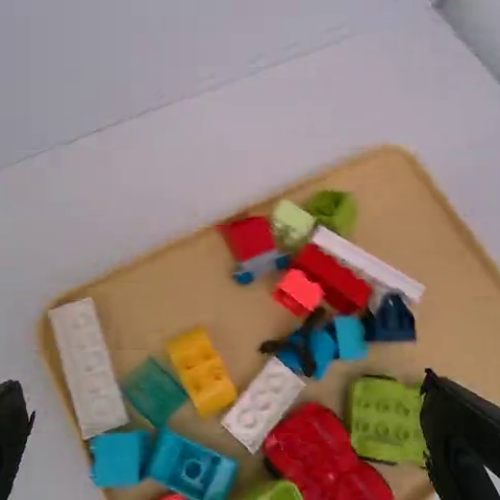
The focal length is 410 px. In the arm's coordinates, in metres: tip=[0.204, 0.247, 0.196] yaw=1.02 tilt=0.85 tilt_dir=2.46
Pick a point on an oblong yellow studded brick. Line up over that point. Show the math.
Oblong yellow studded brick: at (202, 369)
Spot straight below the gripper: (182, 413)
Error right in the picture ≈ 0.013 m
Error up in the picture ≈ 0.030 m
Picture right, in the arm's axes = (cos(yaw), sin(yaw)) = (cos(1.02), sin(1.02)) = (0.523, 0.852)
Picture up, in the arm's axes = (-sin(yaw), cos(yaw)) = (-0.852, 0.523)
Move = error right × picture right + error up × picture up = 0.013 × (0.523, 0.852) + 0.030 × (-0.852, 0.523) = (-0.019, 0.027) m
Goal = tip + move = (0.204, 0.247) + (-0.019, 0.027) = (0.185, 0.274) m
Distance to move = √((-0.019)² + 0.027²) = 0.033 m
Lined up to begin with (within 0.02 m)? 0.033 ≥ 0.02, so no
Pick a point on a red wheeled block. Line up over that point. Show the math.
Red wheeled block: at (323, 454)
Spot straight below the gripper: (182, 413)
Error right in the picture ≈ 0.099 m
Error up in the picture ≈ -0.029 m
Picture right, in the arm's axes = (cos(yaw), sin(yaw)) = (cos(1.02), sin(1.02)) = (0.523, 0.852)
Picture up, in the arm's axes = (-sin(yaw), cos(yaw)) = (-0.852, 0.523)
Move = error right × picture right + error up × picture up = 0.099 × (0.523, 0.852) + (-0.029) × (-0.852, 0.523) = (0.076, 0.069) m
Goal = tip + move = (0.204, 0.247) + (0.076, 0.069) = (0.280, 0.316) m
Distance to move = √(0.076² + 0.069²) = 0.103 m
Lined up to begin with (within 0.02 m)? 0.103 ≥ 0.02, so no
